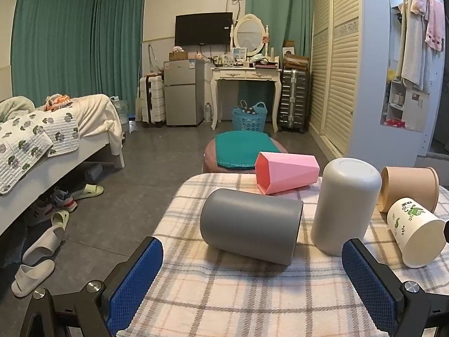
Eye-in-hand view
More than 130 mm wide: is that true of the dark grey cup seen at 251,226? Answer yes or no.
no
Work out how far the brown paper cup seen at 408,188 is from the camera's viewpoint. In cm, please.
26.8 cm
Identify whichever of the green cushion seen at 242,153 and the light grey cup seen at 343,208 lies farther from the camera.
the green cushion
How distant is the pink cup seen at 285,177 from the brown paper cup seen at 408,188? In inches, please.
7.6 in
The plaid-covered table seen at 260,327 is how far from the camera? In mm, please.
164 mm
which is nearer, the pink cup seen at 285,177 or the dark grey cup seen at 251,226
the dark grey cup
